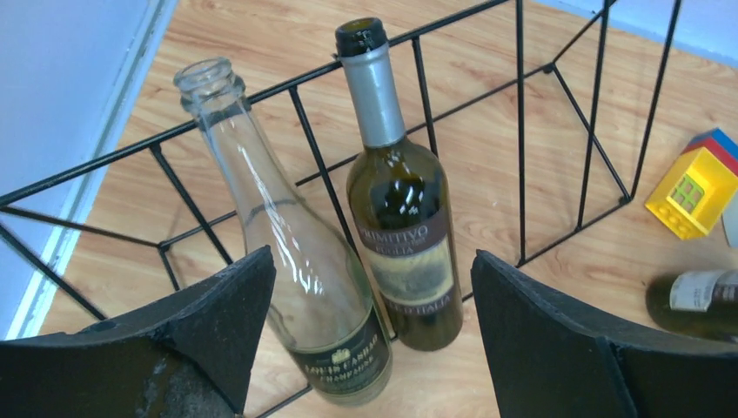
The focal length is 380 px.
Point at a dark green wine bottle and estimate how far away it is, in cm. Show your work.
Position in the image: (405, 218)
Endpoints: (346, 191), (445, 178)
Size in the image = √((445 - 346)² + (191 - 178)²) = 100 px
Physical size ≈ 6.9 cm
Distance from the camera = focal length · physical size / size in the image = 380 · 6.9 / 100 = 26.2 cm
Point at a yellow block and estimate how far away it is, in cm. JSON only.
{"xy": [693, 187], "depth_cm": 46.2}
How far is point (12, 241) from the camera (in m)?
0.19
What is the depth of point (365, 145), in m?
0.24
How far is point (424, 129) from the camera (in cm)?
45.0
